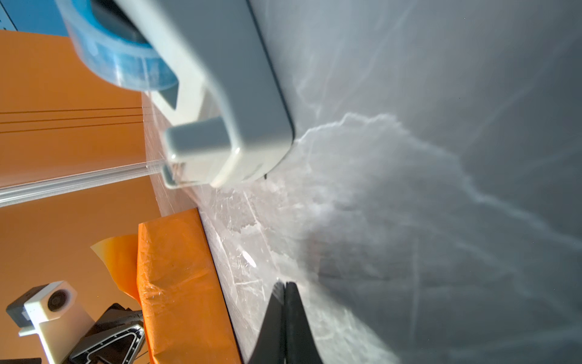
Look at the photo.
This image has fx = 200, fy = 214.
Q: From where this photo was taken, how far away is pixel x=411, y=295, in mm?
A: 61 millimetres
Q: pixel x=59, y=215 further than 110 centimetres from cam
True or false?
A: false
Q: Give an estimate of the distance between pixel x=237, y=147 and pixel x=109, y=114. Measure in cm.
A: 64.2 centimetres
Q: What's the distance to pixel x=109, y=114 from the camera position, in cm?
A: 52.6 centimetres
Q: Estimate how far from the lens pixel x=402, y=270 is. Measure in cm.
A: 6.1 centimetres
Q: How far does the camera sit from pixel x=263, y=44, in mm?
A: 87 millimetres
